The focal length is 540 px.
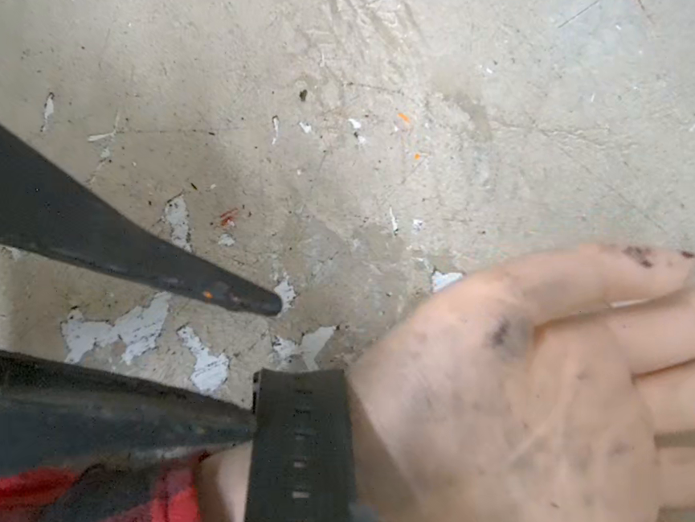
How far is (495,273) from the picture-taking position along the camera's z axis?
0.148 meters

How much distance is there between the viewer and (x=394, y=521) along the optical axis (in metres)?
0.128

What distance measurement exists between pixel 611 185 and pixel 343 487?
0.180 meters

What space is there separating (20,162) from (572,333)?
13.8 cm

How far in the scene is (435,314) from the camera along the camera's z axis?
142 mm

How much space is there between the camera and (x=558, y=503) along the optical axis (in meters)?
0.141

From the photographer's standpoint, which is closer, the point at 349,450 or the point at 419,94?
the point at 349,450

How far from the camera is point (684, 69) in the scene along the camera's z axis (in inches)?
10.05

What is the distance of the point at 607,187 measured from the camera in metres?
0.233

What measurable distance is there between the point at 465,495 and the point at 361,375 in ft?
0.117

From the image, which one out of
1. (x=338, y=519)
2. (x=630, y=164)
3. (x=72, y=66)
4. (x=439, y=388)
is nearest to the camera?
(x=338, y=519)

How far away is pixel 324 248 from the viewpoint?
0.206 meters

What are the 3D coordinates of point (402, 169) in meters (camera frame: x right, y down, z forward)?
(0.021, -0.034, 0.220)

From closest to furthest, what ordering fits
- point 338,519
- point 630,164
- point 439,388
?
point 338,519 → point 439,388 → point 630,164

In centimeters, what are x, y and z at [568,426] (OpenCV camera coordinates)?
(5.5, 3.9, 14.6)

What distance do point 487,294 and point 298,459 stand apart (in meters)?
0.062

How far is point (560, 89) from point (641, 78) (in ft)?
0.126

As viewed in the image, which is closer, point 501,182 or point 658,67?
point 501,182

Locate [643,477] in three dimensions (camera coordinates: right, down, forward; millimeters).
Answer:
(76, 52, 150)

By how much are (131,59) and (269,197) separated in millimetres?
80

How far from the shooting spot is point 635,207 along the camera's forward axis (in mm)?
232

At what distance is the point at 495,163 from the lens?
22.7cm

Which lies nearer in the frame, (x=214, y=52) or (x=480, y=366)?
(x=480, y=366)
